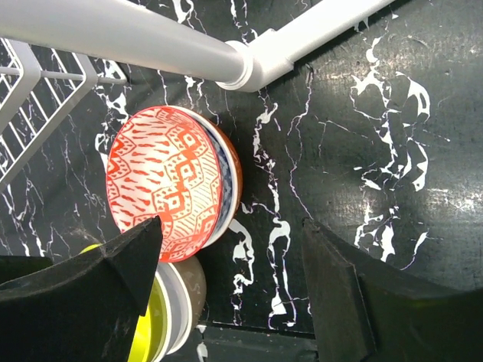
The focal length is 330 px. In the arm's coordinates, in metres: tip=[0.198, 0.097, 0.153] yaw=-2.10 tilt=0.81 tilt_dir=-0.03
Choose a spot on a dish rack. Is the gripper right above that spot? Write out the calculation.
Dish rack: pixel (25, 83)
Where the gripper would land: (311, 179)
Gap right in the image ≈ -0.188 m
Gap up in the image ≈ 0.076 m
Image right, in the arm's axes = (cos(yaw), sin(yaw)) = (cos(-2.10), sin(-2.10)) = (-0.505, -0.863)
Image up, in the arm's axes = (-sin(yaw), cos(yaw)) = (0.863, -0.505)
Move = gap right × image right + gap up × image up = -0.188 × (-0.505, -0.863) + 0.076 × (0.863, -0.505) = (0.161, 0.124) m
Goal = tip + move = (0.198, 0.097) + (0.161, 0.124) = (0.359, 0.221) m
Distance to move = √(0.161² + 0.124²) = 0.203 m
Lined up (within 0.02 m)? 0.203 ≥ 0.02, so no
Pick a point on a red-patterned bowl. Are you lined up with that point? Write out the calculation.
Red-patterned bowl: pixel (163, 172)
Where the gripper would land: (311, 179)
Gap right in the image ≈ -0.128 m
Gap up in the image ≈ 0.003 m
Image right, in the arm's axes = (cos(yaw), sin(yaw)) = (cos(-2.10), sin(-2.10)) = (-0.505, -0.863)
Image up, in the arm's axes = (-sin(yaw), cos(yaw)) = (0.863, -0.505)
Move = gap right × image right + gap up × image up = -0.128 × (-0.505, -0.863) + 0.003 × (0.863, -0.505) = (0.067, 0.109) m
Goal = tip + move = (0.198, 0.097) + (0.067, 0.109) = (0.265, 0.206) m
Distance to move = √(0.067² + 0.109²) = 0.128 m
Lined up (within 0.02 m)? 0.128 ≥ 0.02, so no
